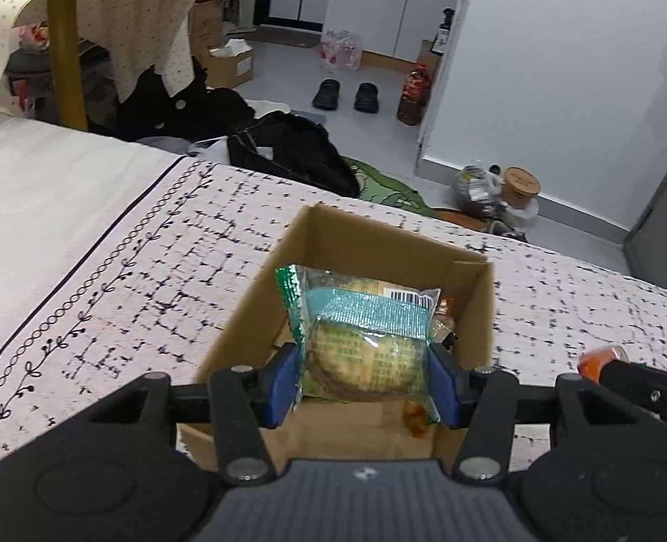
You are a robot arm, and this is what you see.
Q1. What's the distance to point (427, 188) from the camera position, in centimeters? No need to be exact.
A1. 136 centimeters

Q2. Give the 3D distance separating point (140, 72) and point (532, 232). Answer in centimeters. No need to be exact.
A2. 140 centimeters

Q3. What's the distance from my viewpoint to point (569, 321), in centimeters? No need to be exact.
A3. 37 centimeters

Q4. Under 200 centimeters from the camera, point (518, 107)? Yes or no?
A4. yes

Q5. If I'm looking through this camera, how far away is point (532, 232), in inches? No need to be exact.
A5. 50 inches

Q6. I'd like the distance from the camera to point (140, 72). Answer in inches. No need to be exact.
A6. 39 inches

